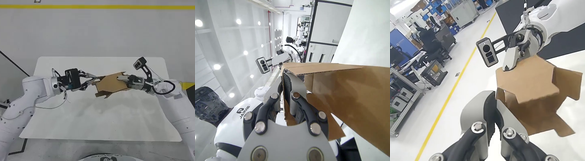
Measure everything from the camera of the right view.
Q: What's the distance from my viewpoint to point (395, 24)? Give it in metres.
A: About 6.423m from the camera.
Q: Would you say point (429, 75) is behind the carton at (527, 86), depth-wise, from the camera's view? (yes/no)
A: yes
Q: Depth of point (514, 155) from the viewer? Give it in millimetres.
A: Around 74mm.
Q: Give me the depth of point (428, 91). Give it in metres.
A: The depth is 3.037m.
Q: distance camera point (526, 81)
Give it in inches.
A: The depth is 6.1in.
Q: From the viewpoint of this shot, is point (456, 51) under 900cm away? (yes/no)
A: yes
